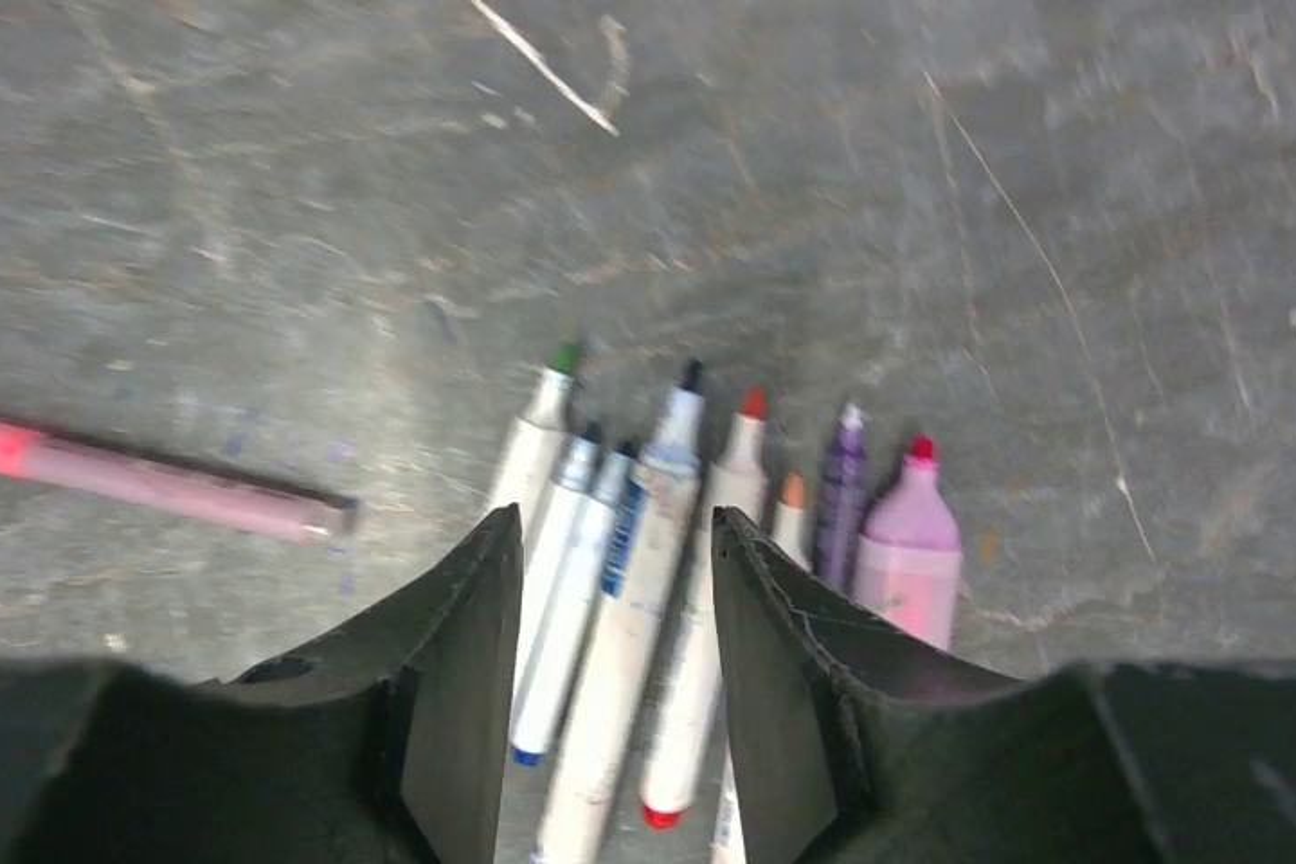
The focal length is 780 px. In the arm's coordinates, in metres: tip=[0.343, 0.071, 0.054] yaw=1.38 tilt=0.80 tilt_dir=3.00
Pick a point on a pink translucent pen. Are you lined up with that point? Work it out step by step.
Pink translucent pen: pixel (2, 449)
Spot straight below the gripper: (628, 490)
Error right in the image ≈ -0.156 m
Error up in the image ≈ 0.010 m
Image right, in the arm's axes = (cos(yaw), sin(yaw)) = (cos(1.38), sin(1.38)) = (0.190, 0.982)
Image up, in the arm's axes = (-sin(yaw), cos(yaw)) = (-0.982, 0.190)
Move = error right · image right + error up · image up = -0.156 · (0.190, 0.982) + 0.010 · (-0.982, 0.190) = (-0.039, -0.151) m
New position = tip + move = (0.343, 0.071) + (-0.039, -0.151) = (0.304, -0.080) m
Distance to move = √((-0.039)² + (-0.151)²) = 0.156 m
Lined up (within 0.02 m)? 0.156 ≥ 0.02, so no
